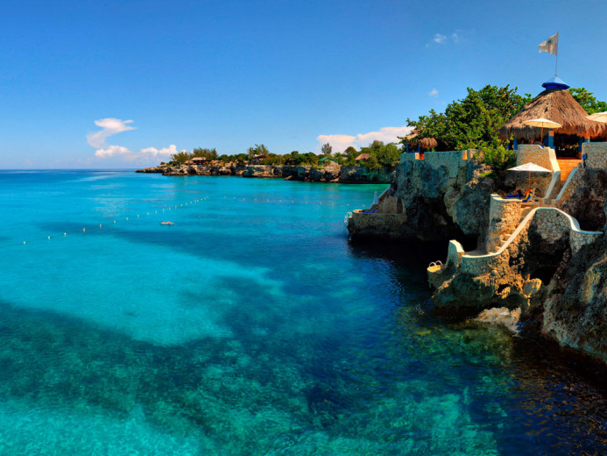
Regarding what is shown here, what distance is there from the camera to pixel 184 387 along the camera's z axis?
1412 cm

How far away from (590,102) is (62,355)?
155ft

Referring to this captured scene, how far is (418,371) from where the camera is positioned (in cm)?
1487

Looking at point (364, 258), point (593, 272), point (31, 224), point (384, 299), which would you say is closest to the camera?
point (593, 272)

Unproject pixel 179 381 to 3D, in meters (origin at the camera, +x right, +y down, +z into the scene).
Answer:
(-4.45, 5.54, 14.47)

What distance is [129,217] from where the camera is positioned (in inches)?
2212

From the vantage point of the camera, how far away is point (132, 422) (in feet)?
40.6

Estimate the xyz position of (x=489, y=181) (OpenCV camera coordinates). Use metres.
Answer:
(11.52, -2.90, 24.65)

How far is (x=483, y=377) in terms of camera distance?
14244 millimetres

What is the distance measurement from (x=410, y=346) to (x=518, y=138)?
60.2ft

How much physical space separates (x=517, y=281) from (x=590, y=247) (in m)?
3.68

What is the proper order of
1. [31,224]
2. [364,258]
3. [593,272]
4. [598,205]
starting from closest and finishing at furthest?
[593,272] < [598,205] < [364,258] < [31,224]

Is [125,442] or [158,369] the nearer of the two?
[125,442]

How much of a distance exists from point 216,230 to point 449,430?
3727cm

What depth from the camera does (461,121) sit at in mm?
43573

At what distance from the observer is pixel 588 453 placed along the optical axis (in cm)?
1056

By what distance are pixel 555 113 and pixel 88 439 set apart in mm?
30519

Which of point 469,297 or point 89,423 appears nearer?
point 89,423

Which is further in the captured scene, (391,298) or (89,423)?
(391,298)

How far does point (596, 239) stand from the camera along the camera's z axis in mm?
16097

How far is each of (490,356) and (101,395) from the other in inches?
564

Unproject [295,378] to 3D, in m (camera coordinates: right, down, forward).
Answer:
(-0.29, 5.52, 14.68)

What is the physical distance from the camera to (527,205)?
2056 centimetres
